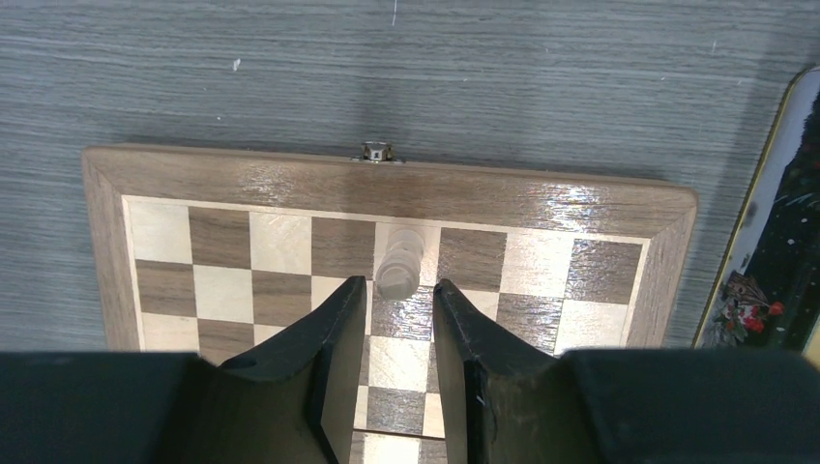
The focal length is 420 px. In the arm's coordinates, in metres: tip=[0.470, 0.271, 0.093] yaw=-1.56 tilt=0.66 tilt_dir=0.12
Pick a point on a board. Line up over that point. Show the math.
Board: pixel (556, 246)
Where the gripper would land: (396, 287)
Error right in the image ~ 0.070 m
Error up in the image ~ 0.003 m
Image right, in the arm's axes = (cos(yaw), sin(yaw)) = (cos(-1.56), sin(-1.56)) = (0.011, -1.000)
Image up, in the arm's axes = (-sin(yaw), cos(yaw)) = (1.000, 0.011)
Move = error right * image right + error up * image up = 0.070 * (0.011, -1.000) + 0.003 * (1.000, 0.011) = (0.004, -0.070) m
New position = tip + move = (0.470, 0.271) + (0.004, -0.070) = (0.474, 0.201) m
Distance to move = sqrt(0.004**2 + (-0.070)**2) = 0.070 m
Already lined up (within 0.02 m)? 0.070 >= 0.02, so no
